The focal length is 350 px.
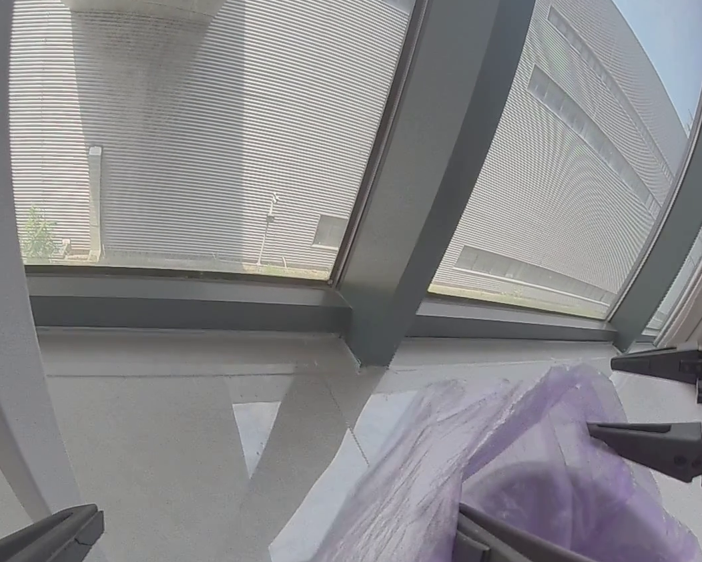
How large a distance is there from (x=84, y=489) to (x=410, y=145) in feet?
1.998

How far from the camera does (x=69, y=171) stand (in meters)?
0.376

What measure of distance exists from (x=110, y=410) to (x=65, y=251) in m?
0.278

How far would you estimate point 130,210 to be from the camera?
44.7 cm

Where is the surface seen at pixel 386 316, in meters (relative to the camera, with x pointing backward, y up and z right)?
(-0.558, -0.054, 0.056)

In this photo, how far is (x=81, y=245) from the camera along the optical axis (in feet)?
1.403

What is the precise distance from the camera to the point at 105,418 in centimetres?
30.8

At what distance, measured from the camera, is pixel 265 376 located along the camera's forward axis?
0.482 metres

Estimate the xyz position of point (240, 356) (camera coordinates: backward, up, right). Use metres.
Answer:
(-0.500, -0.115, -0.167)

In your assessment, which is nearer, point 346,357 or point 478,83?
point 478,83

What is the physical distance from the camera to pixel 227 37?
1.331ft

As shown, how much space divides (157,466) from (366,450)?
0.882 feet

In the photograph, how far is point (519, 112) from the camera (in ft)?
2.254

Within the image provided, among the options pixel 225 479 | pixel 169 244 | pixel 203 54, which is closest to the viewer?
pixel 225 479

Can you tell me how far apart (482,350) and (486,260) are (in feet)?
0.707

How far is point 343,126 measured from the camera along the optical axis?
1.797 feet

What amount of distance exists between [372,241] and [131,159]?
1.288 ft

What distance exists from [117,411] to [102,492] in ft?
0.361

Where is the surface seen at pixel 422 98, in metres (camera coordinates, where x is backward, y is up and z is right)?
(-0.501, 0.267, 0.113)

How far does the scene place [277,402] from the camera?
1.462 feet

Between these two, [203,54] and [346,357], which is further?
[346,357]

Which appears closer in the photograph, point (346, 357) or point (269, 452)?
point (269, 452)

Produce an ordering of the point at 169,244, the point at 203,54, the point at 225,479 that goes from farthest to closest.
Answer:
1. the point at 169,244
2. the point at 203,54
3. the point at 225,479
